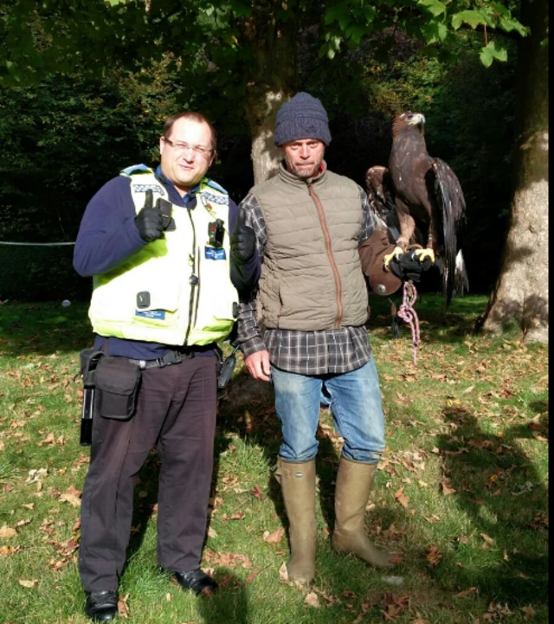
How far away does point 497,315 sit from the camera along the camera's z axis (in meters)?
8.79

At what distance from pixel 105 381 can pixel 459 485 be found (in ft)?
9.06

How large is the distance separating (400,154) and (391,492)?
2184 mm

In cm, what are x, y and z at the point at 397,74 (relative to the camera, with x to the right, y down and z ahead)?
(345, -677, 1908)

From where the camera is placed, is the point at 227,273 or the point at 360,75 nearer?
the point at 227,273

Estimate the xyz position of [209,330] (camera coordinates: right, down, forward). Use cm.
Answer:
(-31, 8, 302)

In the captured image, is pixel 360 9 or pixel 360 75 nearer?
pixel 360 9

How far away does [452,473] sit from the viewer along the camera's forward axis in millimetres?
4750

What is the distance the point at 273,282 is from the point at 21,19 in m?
5.47

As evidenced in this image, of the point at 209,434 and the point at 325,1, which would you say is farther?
the point at 325,1

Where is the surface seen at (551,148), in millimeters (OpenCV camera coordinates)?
(343, -204, 835)

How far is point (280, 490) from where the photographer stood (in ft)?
14.4

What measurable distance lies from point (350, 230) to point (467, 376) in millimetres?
4687

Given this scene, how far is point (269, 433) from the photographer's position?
526 cm

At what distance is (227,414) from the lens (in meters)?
5.57

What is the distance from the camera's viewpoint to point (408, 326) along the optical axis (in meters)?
10.7

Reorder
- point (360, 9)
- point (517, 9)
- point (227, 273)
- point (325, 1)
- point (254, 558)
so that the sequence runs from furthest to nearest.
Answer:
point (517, 9) → point (325, 1) → point (360, 9) → point (254, 558) → point (227, 273)

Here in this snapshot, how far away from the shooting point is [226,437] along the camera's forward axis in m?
5.17

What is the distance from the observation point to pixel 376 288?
3.33 m

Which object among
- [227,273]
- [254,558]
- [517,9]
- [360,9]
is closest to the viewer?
[227,273]

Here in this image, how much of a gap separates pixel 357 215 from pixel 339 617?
1.90 meters

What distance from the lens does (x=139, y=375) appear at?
2.92 meters

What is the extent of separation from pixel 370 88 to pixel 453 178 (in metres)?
14.5
